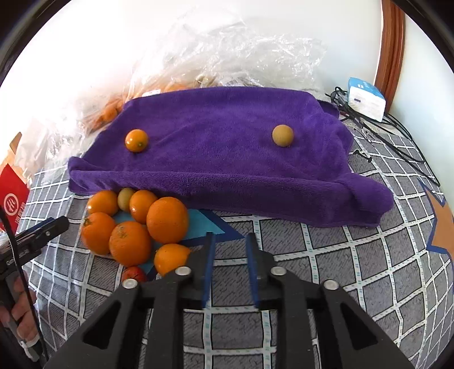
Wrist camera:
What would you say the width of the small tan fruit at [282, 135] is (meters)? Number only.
0.026
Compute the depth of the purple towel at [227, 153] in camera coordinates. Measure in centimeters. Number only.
19.9
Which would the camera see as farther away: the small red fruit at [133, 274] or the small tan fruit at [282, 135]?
small tan fruit
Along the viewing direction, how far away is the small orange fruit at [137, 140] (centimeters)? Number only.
20.1
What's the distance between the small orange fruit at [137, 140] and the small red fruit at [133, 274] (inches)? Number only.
6.6
